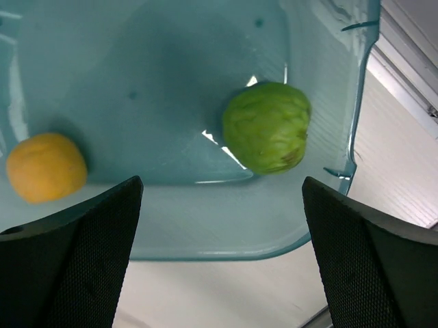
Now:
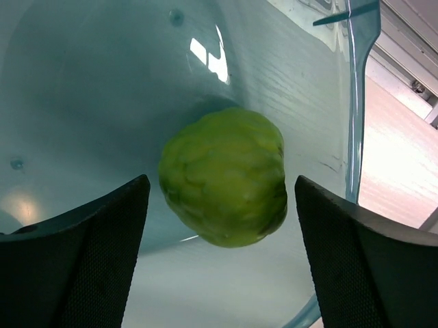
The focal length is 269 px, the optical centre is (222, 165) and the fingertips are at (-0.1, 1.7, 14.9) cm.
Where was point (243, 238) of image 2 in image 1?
[272, 157]
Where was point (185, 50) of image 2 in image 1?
[259, 45]
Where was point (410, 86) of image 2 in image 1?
[427, 110]
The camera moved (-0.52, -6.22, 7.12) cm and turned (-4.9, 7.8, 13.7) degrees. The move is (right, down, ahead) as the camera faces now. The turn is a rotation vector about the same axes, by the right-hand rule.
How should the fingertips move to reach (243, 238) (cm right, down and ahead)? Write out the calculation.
Same point in image 1: (272, 157)
Lens distortion: small
Without the rotation = (272, 157) rotated by (4.9, -7.8, -13.7) degrees = (229, 127)
Shift in y = 127 - 238 = -111 px
Pixels from centre = 127 - 165 = -38 px
Depth = (focal length * move down - pixels from centre * move ahead) / shift = (269 * (-6.22) - (-38) * 7.12) / (-111) = (-1673.18 - (-270.56)) / (-111) = -1402.62 / (-111) = 12.6 cm
Right of the camera = (x - centre x) * depth / focal length = (243 - 222) * 12.6 / 269 = 1.0 cm
Down from the camera = (y - centre y) * depth / focal length = (238 - 165) * 12.6 / 269 = 3.4 cm
Offset = (right, down, depth) - fingertips = (1.0, 3.4, 12.6) - (-0.1, 1.7, 14.9) = (1.1, 1.7, -2.3) cm
Between the fingers? maybe
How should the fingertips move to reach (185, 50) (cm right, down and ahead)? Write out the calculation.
Same point in image 1: (259, 45)
Lens distortion: small
Without the rotation = (259, 45) rotated by (4.9, -7.8, -13.7) degrees = (190, 15)
Shift in y = 15 - 50 = -35 px
Pixels from centre = 15 - 165 = -150 px
Depth = (focal length * move down - pixels from centre * move ahead) / shift = (269 * (-6.22) - (-150) * 7.12) / (-35) = (-1673.18 - (-1068)) / (-35) = -605.18 / (-35) = 17.3 cm
Right of the camera = (x - centre x) * depth / focal length = (185 - 222) * 17.3 / 269 = -2.4 cm
Down from the camera = (y - centre y) * depth / focal length = (50 - 165) * 17.3 / 269 = -7.4 cm
Offset = (right, down, depth) - fingertips = (-2.4, -7.4, 17.3) - (-0.1, 1.7, 14.9) = (-2.3, -9.1, 2.4) cm
Between the fingers? no
